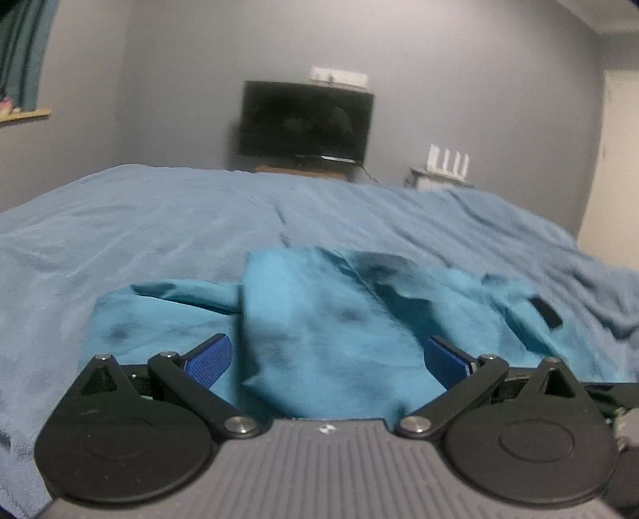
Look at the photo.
Find the light blue bed cover and give the pixel.
=> (159, 223)
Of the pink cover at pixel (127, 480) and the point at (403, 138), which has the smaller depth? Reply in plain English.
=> This photo doesn't show any pink cover.
Point to a white router, then give the depth in cm.
=> (447, 161), 204 cm
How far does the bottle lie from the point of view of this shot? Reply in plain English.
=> No bottle in view, so I can't say.
In the actual world, the point at (236, 89) is how far from the point at (378, 67)? Reply in plain English.
=> roughly 103 cm
